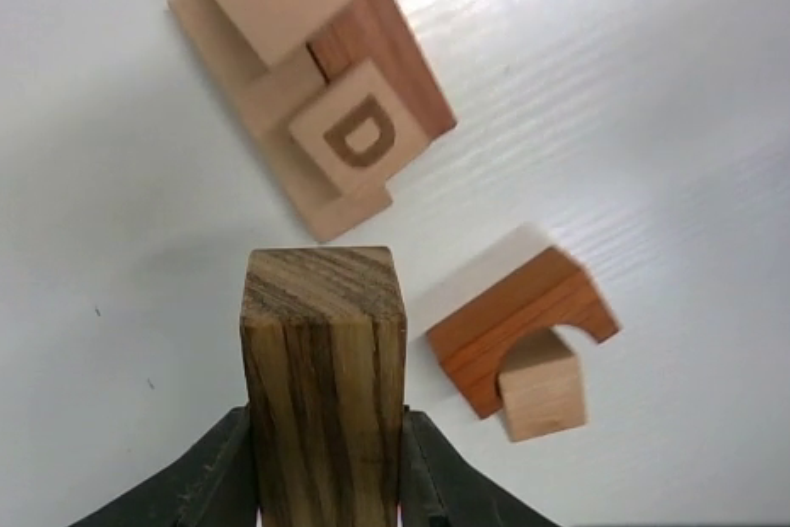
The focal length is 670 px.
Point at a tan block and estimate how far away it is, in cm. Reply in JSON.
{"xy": [541, 383], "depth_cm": 24.0}
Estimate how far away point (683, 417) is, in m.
0.285
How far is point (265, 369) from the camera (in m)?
0.120
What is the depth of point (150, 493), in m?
0.093
